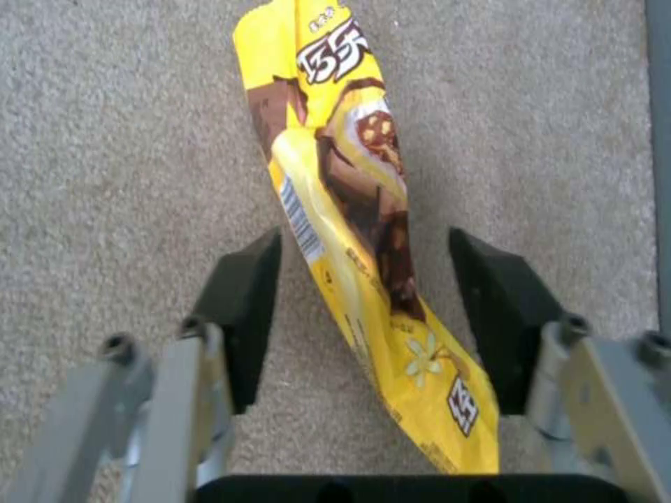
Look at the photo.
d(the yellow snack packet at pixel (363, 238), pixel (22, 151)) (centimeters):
16.2
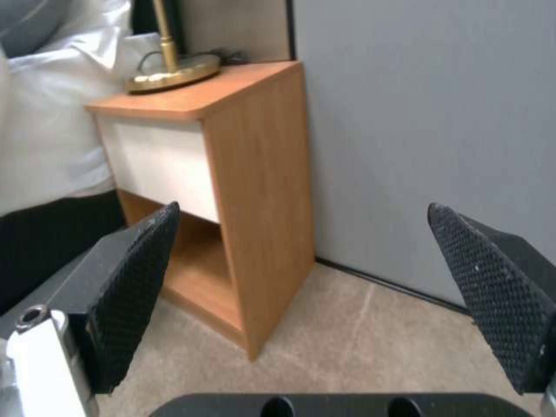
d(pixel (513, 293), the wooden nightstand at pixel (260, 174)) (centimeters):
51.0
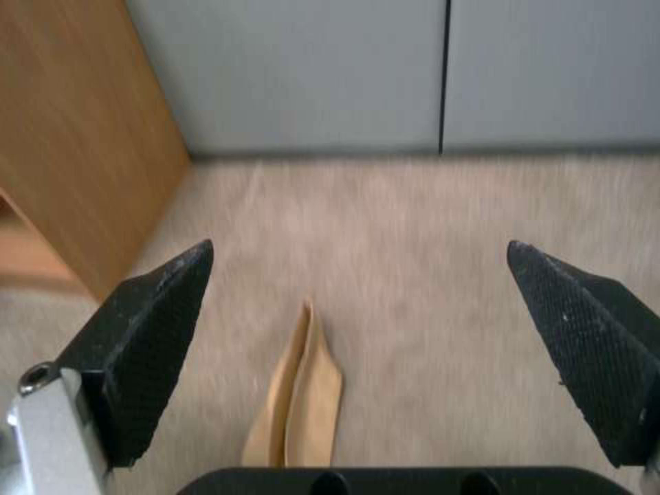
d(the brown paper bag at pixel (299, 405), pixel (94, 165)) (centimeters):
45.2
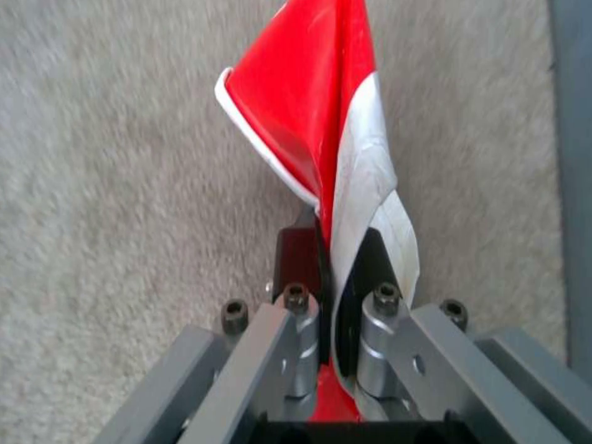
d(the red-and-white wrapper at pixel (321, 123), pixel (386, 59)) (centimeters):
6.2
